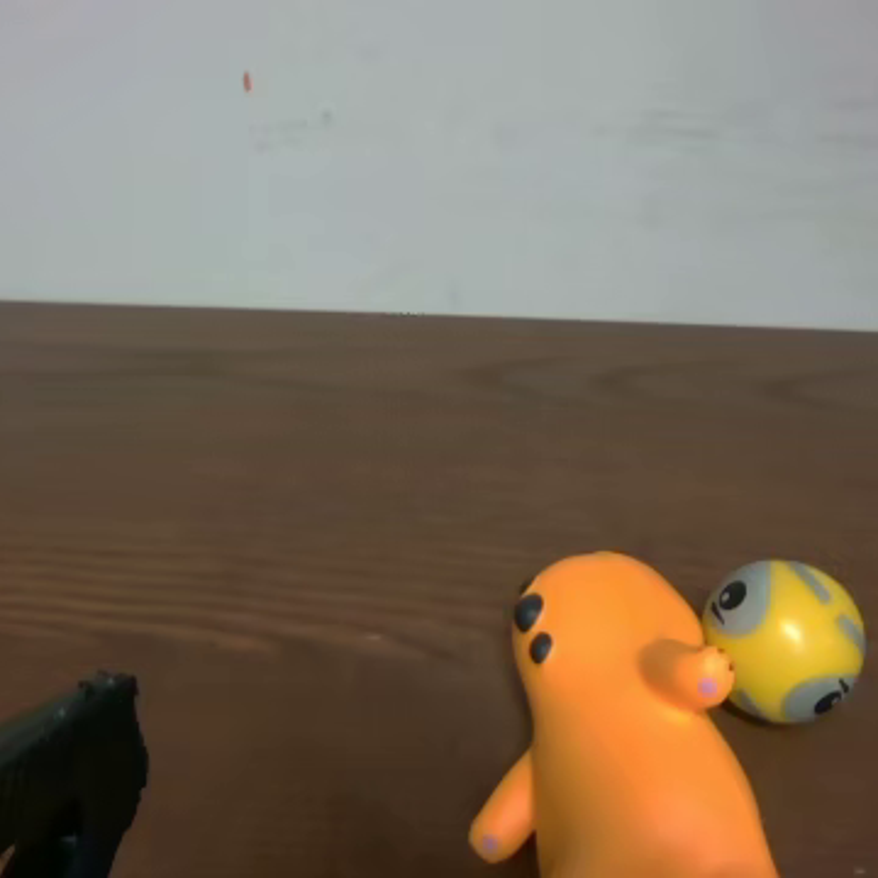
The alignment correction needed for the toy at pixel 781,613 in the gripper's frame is 10 cm to the right and 11 cm down.
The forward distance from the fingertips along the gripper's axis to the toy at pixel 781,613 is 16 cm.
